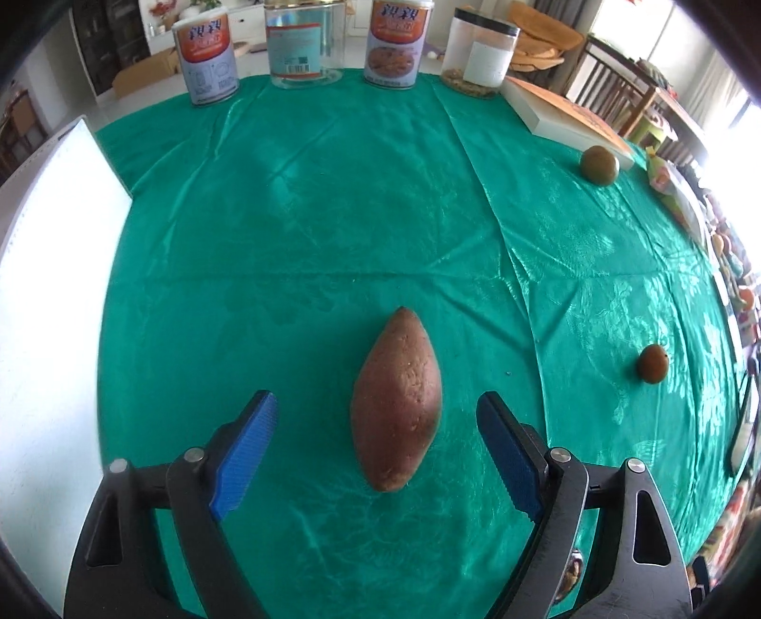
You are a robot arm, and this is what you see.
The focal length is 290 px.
For a two-finger grasp, how wide is the reddish-brown sweet potato?
Around 0.038 m, I'd say.

Please tell me whether the dark brown fruit near (598, 162) or the reddish-brown sweet potato is farther from the camera.
The dark brown fruit lies farther out.

Measure the straight-line distance from the reddish-brown sweet potato near (397, 387) to the dark brown fruit near (598, 162).
About 0.325 m, straight-line.

